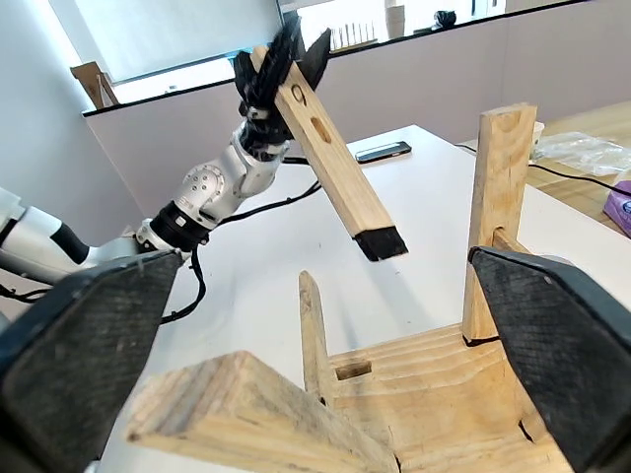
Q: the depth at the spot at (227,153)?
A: 349 millimeters.
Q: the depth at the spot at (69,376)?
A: 53 millimeters.
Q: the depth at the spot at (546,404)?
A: 68 millimeters.
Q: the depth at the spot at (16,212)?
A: 308 millimeters.
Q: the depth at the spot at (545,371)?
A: 68 millimeters.
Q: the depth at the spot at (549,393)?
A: 67 millimeters.
